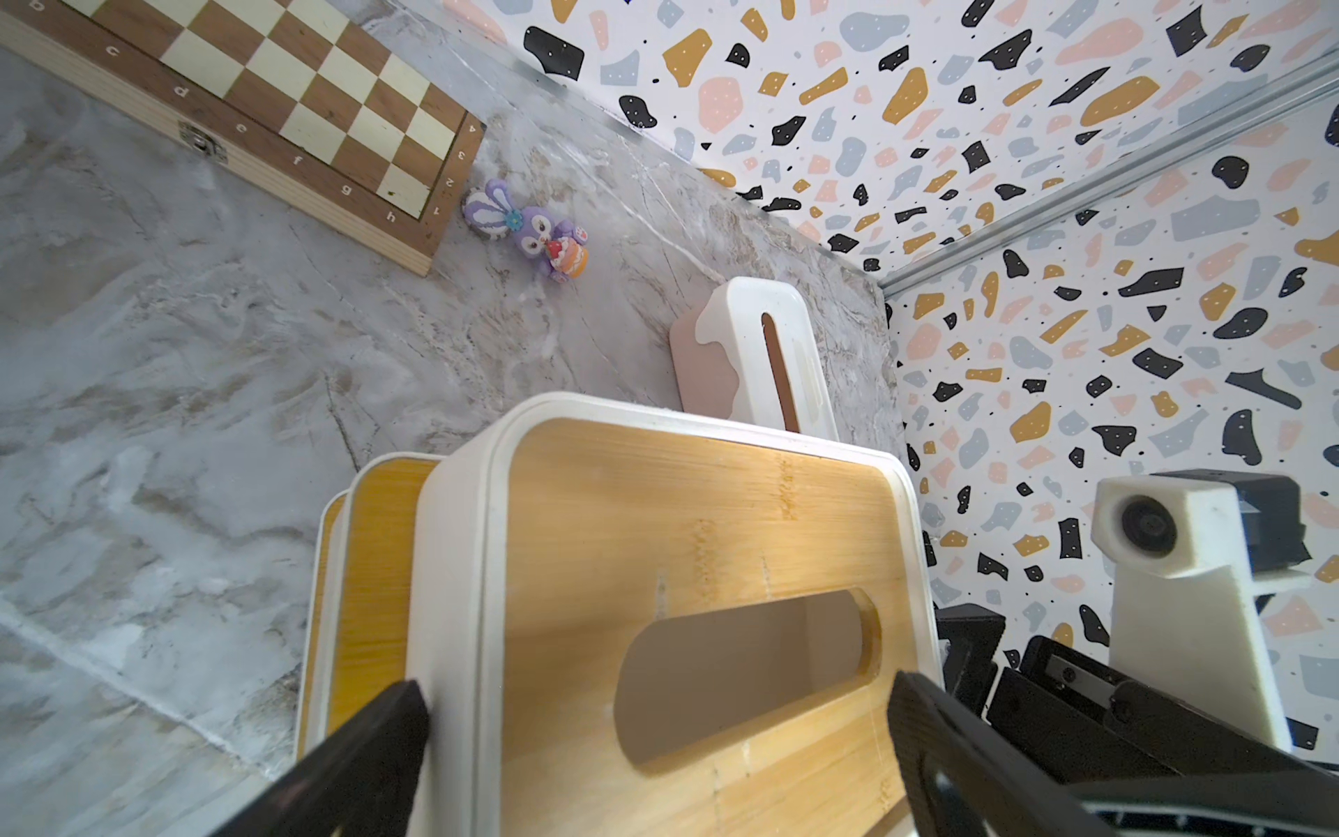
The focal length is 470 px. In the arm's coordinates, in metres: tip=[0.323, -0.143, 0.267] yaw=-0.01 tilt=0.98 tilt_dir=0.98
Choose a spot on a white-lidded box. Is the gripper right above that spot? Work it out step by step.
White-lidded box: pixel (761, 349)
Spot straight below the gripper: (395, 630)
Error right in the image ≈ 0.247 m
Error up in the image ≈ 0.216 m
Image right, in the arm's axes = (cos(yaw), sin(yaw)) = (cos(-0.01), sin(-0.01)) = (1.000, -0.010)
Image up, in the arm's axes = (-sin(yaw), cos(yaw)) = (0.010, 1.000)
Move = error right × image right + error up × image up = 0.247 × (1.000, -0.010) + 0.216 × (0.010, 1.000) = (0.249, 0.214) m
New position = tip + move = (0.323, -0.143) + (0.249, 0.214) = (0.572, 0.071) m
Distance to move = √(0.249² + 0.214²) = 0.328 m
Lined up (within 0.02 m)? 0.328 ≥ 0.02, so no
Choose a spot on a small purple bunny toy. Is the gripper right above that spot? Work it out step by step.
Small purple bunny toy: pixel (526, 229)
Spot straight below the gripper: (395, 630)
Error right in the image ≈ 0.043 m
Error up in the image ≈ 0.271 m
Image right, in the arm's axes = (cos(yaw), sin(yaw)) = (cos(-0.01), sin(-0.01)) = (1.000, -0.010)
Image up, in the arm's axes = (-sin(yaw), cos(yaw)) = (0.010, 1.000)
Move = error right × image right + error up × image up = 0.043 × (1.000, -0.010) + 0.271 × (0.010, 1.000) = (0.046, 0.271) m
New position = tip + move = (0.323, -0.143) + (0.046, 0.271) = (0.369, 0.128) m
Distance to move = √(0.046² + 0.271²) = 0.275 m
Lined up (within 0.02 m)? 0.275 ≥ 0.02, so no
